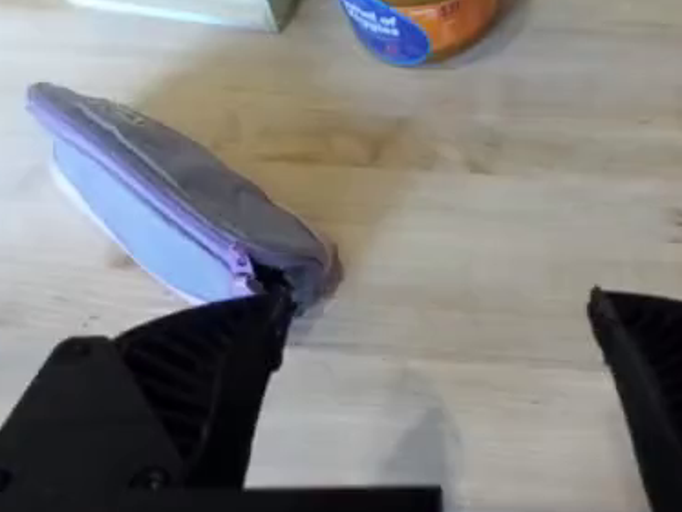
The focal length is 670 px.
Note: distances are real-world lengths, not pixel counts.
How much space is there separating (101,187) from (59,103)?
53mm

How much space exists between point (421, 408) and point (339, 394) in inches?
2.04

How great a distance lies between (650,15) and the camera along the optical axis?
49.4 centimetres

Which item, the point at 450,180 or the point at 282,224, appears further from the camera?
the point at 450,180

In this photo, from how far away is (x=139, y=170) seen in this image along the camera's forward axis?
0.381 m

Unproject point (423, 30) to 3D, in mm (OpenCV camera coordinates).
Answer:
(57, -158, 461)

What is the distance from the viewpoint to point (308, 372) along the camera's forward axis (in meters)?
0.428

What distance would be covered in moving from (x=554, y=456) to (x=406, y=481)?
8.8cm

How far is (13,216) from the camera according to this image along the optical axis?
1.678ft

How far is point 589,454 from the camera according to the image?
378mm

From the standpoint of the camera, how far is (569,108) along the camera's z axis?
47.2cm

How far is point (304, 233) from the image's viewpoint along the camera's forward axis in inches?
16.33

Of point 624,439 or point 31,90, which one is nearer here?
point 624,439

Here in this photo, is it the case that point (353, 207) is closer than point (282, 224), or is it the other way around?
point (282, 224)

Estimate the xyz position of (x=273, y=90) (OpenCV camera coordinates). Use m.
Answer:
(-0.050, -0.127, 0.522)

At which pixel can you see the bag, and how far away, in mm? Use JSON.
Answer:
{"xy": [170, 196], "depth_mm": 374}

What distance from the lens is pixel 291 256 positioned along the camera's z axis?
382 mm

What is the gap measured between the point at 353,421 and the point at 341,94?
0.801ft
